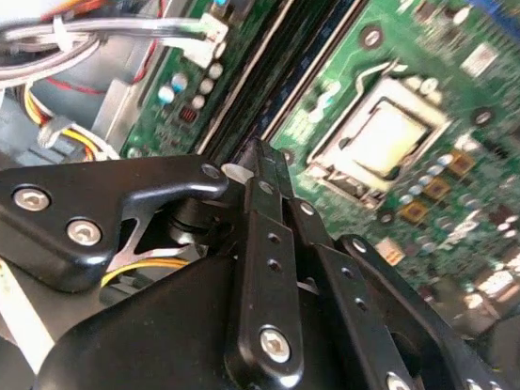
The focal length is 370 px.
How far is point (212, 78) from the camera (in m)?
0.184
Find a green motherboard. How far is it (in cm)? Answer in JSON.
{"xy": [408, 137], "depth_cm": 19.7}
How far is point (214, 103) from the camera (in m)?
0.192
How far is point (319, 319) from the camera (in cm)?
8.5
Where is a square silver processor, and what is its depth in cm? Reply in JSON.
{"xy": [393, 126], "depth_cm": 19.4}
